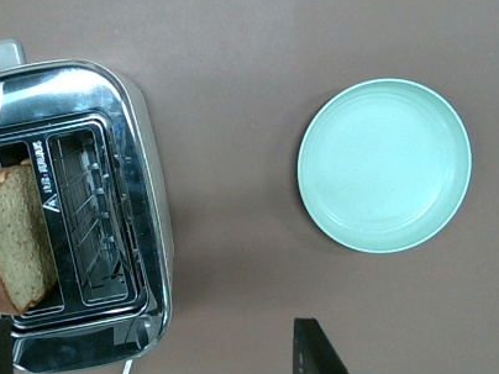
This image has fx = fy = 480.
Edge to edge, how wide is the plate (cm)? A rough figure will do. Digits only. 20
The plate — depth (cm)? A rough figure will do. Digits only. 55
